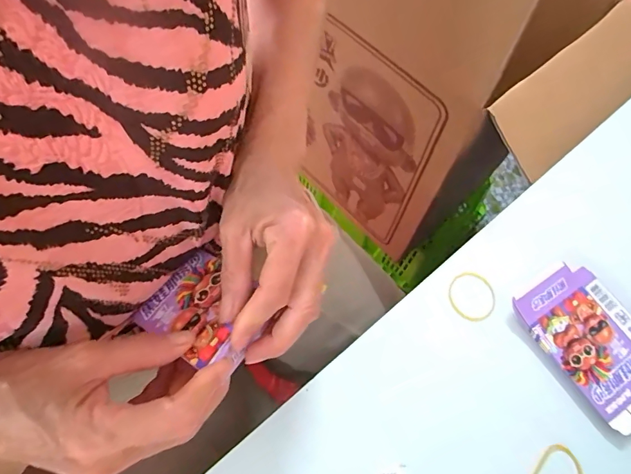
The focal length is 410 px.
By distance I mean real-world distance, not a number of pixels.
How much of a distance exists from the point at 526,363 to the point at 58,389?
13.22 inches

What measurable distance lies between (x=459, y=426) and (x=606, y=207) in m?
0.746

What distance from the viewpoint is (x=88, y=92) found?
0.597ft

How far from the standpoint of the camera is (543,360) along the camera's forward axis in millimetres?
344

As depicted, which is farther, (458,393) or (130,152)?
(458,393)

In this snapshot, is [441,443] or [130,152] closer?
[130,152]

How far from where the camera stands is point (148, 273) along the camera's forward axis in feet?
0.868

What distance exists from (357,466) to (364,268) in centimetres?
23.0

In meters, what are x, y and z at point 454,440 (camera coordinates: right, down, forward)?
(0.109, 0.160, 0.323)

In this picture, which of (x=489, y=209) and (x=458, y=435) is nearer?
(x=458, y=435)

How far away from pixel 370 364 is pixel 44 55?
297 millimetres

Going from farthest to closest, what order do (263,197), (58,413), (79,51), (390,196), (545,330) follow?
(390,196)
(545,330)
(263,197)
(58,413)
(79,51)

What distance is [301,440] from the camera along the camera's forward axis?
31.7 cm

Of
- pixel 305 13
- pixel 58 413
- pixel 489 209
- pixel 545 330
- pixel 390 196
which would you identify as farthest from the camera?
pixel 489 209

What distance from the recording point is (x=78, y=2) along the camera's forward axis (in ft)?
0.525

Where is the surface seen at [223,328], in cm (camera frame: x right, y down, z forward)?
(-5.6, 5.5, 25.3)

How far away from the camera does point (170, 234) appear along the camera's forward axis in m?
0.261

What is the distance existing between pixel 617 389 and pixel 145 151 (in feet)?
1.261

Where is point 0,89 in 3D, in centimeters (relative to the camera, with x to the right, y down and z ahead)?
(-12.0, -5.6, 16.2)

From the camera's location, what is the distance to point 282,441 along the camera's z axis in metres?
0.317

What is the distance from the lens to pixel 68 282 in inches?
8.68

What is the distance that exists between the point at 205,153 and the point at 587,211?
92.3 centimetres

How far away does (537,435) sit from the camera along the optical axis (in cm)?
32.3
